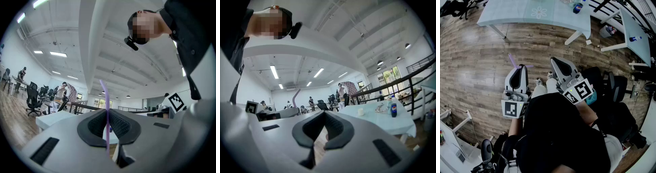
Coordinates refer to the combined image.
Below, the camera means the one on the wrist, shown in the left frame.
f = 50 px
- How far do you reckon the spot at pixel x=84, y=69 is from the spot at pixel x=76, y=46? Measure in meters. No need to be exact. Number only.
= 2.0
- What's the depth to the spot at pixel x=144, y=87? Measure in meters. No need to be exact. Number only.
= 5.3
- How far do you reckon the spot at pixel x=113, y=52 is from the spot at pixel x=64, y=64? Measure in meters. No need to be exact. Number only.
= 4.8
- Tell me how far into the scene the spot at pixel x=95, y=69 sits, measured from the camera. Measure in meters. No need to be exact. Number only.
= 4.2
- Tell me the distance from the viewpoint to the spot at pixel x=76, y=46. Measure in meters. No need to be exact. Number only.
= 2.2
- How far is the spot at pixel x=95, y=69 from the spot at pixel x=144, y=87? Measure in meters. No need to be exact. Number only.
= 5.8
- What's the range from the camera to the spot at pixel x=135, y=93? Measure in meters. No need to be exact. Number only.
= 6.1
- How far does the camera sit from the spot at pixel x=84, y=69? Measure in meters. No need to be exact. Number only.
= 1.7
